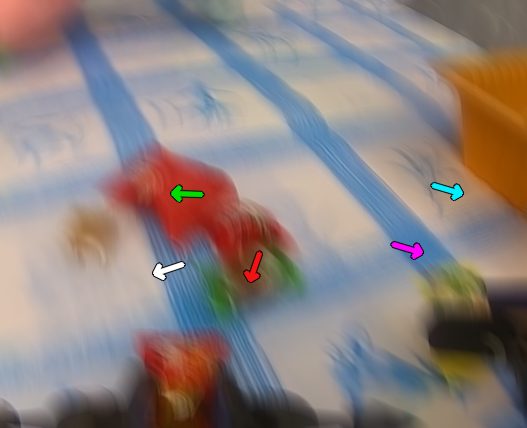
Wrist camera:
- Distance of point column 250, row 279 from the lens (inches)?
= 7.6
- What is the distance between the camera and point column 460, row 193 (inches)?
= 11.2
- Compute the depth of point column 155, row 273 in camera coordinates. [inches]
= 8.2
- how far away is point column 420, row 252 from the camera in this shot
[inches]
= 9.3
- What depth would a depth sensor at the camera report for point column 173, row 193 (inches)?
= 8.6
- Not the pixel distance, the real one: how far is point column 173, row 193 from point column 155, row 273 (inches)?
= 1.5
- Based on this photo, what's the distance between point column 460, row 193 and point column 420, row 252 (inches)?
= 2.8
